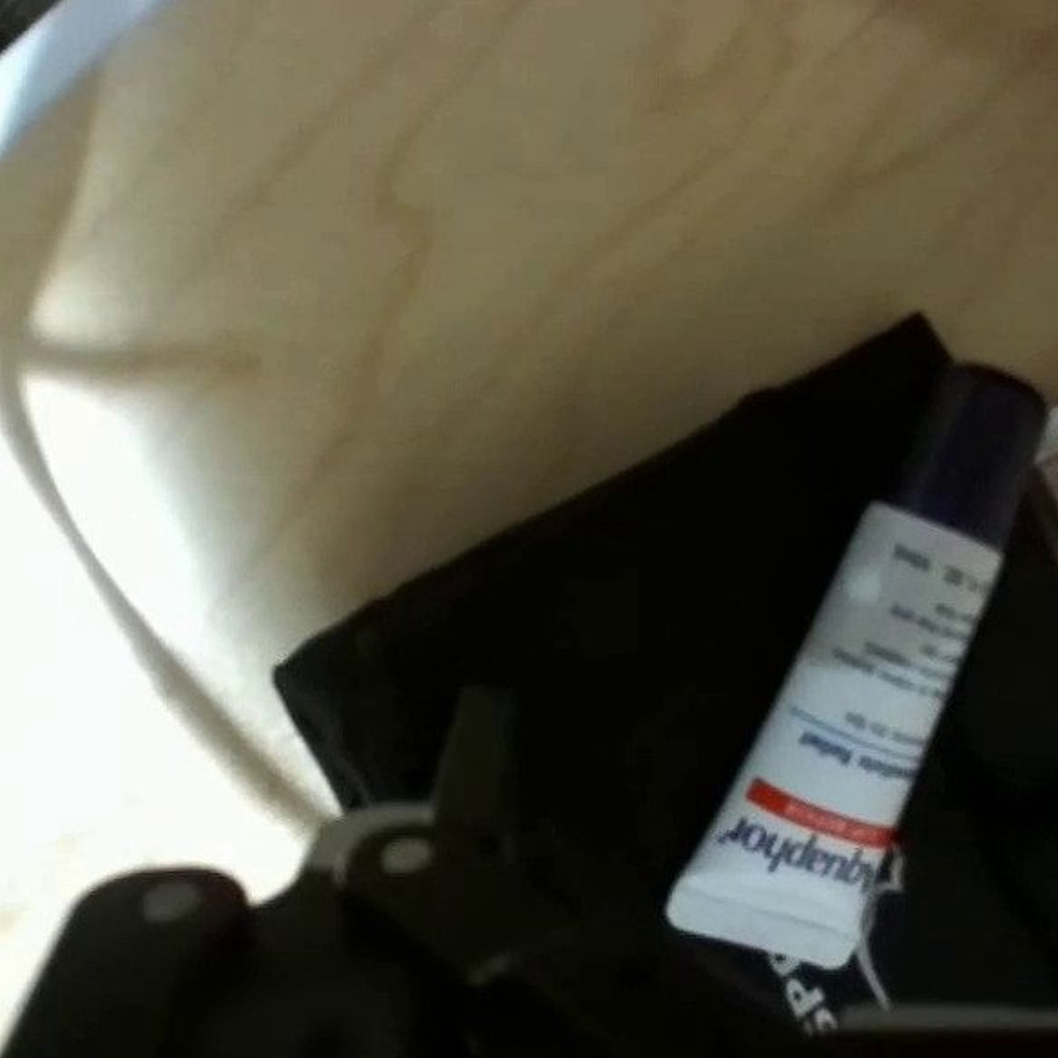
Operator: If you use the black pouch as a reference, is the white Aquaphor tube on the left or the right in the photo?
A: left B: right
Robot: B: right
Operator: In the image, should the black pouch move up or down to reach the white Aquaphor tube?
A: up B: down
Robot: B: down
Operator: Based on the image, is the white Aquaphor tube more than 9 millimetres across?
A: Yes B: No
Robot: A: Yes
